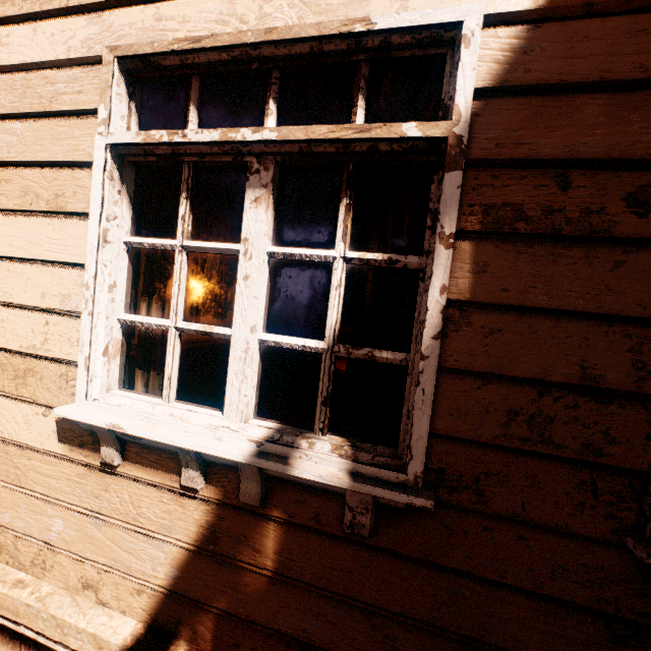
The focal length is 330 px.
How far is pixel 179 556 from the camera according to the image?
131cm

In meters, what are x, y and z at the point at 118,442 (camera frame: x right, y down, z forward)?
(-0.85, 0.48, 1.33)

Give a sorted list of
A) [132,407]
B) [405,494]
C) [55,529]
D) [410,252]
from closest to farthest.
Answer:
[405,494] → [410,252] → [132,407] → [55,529]

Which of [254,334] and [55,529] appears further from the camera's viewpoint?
[55,529]

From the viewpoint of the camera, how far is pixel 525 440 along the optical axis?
38.5 inches

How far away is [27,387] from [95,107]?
126 centimetres

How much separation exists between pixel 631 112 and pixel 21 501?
9.04 ft

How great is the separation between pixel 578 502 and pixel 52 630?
2.06 metres

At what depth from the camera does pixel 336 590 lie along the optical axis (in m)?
1.14

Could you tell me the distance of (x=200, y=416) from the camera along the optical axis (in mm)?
1284

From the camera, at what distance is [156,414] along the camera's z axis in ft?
4.25

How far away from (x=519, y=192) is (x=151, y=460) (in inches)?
64.7

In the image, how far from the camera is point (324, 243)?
7.88 metres

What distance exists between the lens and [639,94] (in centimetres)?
90

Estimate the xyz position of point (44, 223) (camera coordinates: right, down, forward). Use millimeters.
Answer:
(-1262, -459, 1461)

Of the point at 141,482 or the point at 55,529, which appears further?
the point at 55,529

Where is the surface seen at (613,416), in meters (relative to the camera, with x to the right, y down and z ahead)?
(0.82, 0.26, 0.93)

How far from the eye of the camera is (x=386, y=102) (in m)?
1.24

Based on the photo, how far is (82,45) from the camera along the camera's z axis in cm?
137

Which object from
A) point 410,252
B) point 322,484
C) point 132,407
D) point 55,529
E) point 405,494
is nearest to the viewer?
point 405,494

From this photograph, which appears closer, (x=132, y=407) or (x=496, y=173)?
(x=496, y=173)

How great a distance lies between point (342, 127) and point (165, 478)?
4.80ft

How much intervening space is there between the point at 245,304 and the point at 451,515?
101 cm
